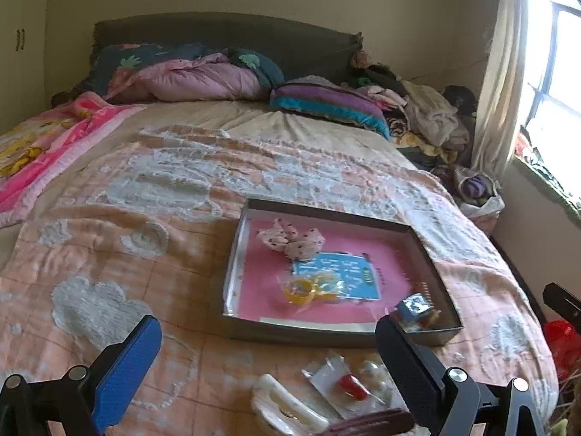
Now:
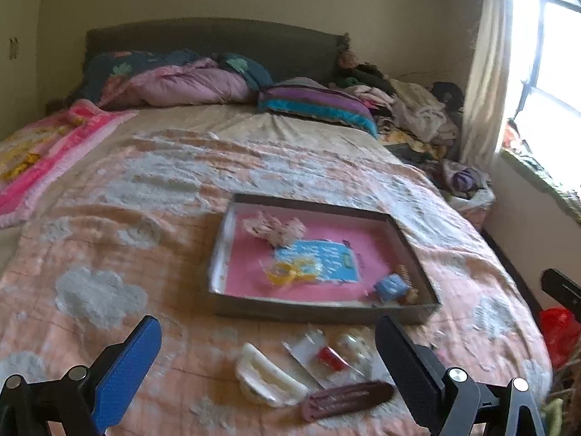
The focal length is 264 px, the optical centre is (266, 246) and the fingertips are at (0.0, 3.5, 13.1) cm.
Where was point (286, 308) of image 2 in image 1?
[305, 331]
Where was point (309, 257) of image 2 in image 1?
[329, 272]
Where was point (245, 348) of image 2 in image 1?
[263, 379]
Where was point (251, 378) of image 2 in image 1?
[269, 412]
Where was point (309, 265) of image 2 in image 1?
[329, 282]
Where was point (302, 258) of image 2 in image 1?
[321, 273]
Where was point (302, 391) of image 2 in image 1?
[323, 425]
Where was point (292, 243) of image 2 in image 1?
[311, 256]
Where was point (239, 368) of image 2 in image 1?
[256, 400]
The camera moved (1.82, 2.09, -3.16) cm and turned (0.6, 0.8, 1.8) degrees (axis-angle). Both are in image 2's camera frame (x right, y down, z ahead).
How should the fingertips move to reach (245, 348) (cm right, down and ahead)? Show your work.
Same point in image 1: (263, 379)
Lens distortion: too large to triangulate
Estimated depth ≈ 24.2 cm
Right of the camera ≈ -2.0 cm
Down from the camera ≈ 9.8 cm
Offset = (right, down, depth) - fingertips = (-2.0, 9.8, 24.2) - (0.0, 3.5, 13.1) = (-2.0, 6.3, 11.1) cm
Between the fingers? no
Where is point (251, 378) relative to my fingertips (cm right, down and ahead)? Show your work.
Same point in image 1: (269, 412)
Lens distortion: too large to triangulate
Estimated depth ≈ 22.1 cm
Right of the camera ≈ -1.3 cm
Down from the camera ≈ 12.1 cm
Offset = (right, down, depth) - fingertips = (-1.3, 12.1, 22.1) - (0.0, 3.5, 13.1) = (-1.3, 8.6, 9.0) cm
Between the fingers? no
